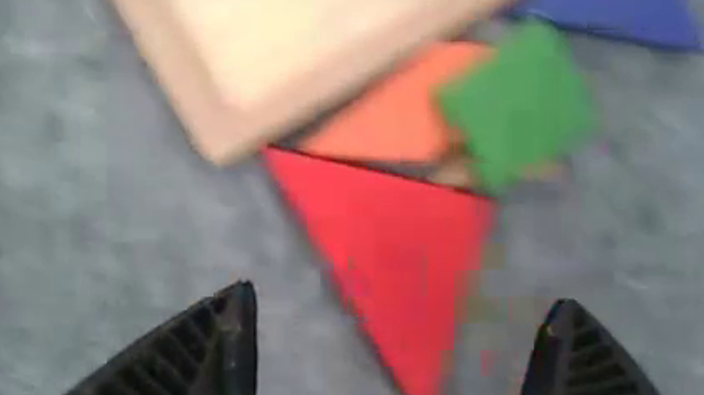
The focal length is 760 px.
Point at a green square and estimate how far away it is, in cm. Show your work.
Position in the image: (521, 110)
Edge pixels: (462, 135), (577, 69)
Size in the image = √((577 - 462)² + (135 - 69)²) = 133 px
Real size ≈ 3.7 cm
Distance from the camera = focal length × real size / size in the image = 760 × 3.7 / 133 = 21.1 cm
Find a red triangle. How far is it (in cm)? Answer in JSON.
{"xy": [402, 240], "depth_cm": 21.3}
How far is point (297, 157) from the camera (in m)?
0.204
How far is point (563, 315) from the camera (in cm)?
11.8
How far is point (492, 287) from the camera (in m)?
0.231
